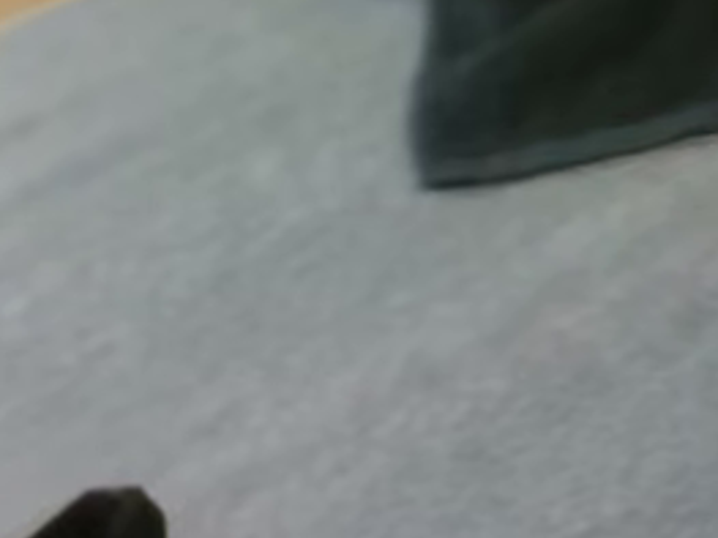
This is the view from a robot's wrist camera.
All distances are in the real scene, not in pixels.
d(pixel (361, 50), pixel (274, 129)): 5.2 centimetres
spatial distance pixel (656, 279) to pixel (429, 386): 8.4 centimetres
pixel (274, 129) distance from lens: 62.1 centimetres
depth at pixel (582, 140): 58.8 centimetres
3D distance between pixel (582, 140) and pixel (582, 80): 2.4 centimetres
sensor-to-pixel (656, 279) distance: 54.4 centimetres
